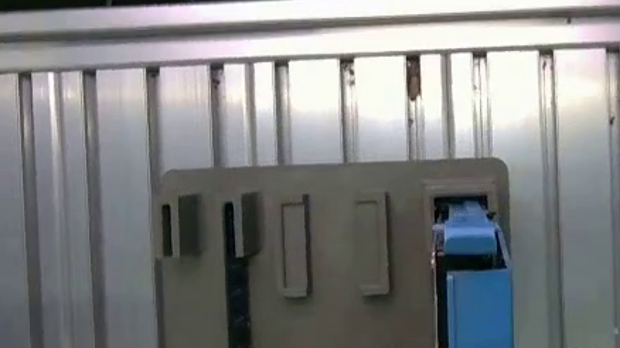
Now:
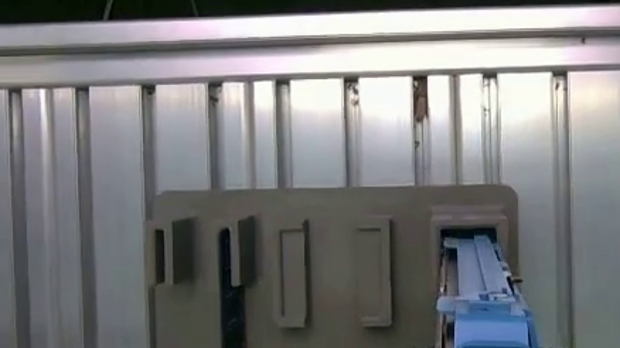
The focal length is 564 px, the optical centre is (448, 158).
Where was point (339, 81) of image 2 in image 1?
[335, 62]
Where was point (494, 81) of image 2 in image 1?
[484, 60]
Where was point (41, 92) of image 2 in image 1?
[50, 76]
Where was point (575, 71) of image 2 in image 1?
[561, 49]
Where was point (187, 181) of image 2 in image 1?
[191, 160]
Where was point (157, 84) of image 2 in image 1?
[161, 66]
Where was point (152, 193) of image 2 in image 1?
[157, 171]
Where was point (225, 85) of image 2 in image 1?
[226, 67]
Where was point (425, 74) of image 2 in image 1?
[417, 54]
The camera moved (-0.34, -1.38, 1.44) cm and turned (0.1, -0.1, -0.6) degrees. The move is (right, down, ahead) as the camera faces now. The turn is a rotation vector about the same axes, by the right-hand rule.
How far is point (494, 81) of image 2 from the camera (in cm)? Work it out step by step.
Same point in image 1: (484, 60)
Lens distortion: small
Without the rotation = (484, 60) rotated by (-0.1, 0.1, 0.6) degrees = (486, 61)
Disparity in y = 61 − 81 = -20 px
Pixels from centre = 61 − 158 = -97 px
Depth = (focal length × move down − pixels from centre × move ahead) / disparity = (564 × (-1.38) − (-97) × 1.44) / (-20) = (-778.32 − (-139.68)) / (-20) = -638.64 / (-20) = 31.9 cm
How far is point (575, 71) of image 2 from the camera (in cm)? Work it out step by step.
Same point in image 1: (561, 49)
Lens distortion: small
Without the rotation = (561, 49) rotated by (-0.1, 0.1, 0.6) degrees = (563, 51)
Disparity in y = 51 − 71 = -20 px
Pixels from centre = 51 − 158 = -107 px
Depth = (focal length × move down − pixels from centre × move ahead) / disparity = (564 × (-1.38) − (-107) × 1.44) / (-20) = (-778.32 − (-154.08)) / (-20) = -624.24 / (-20) = 31.2 cm
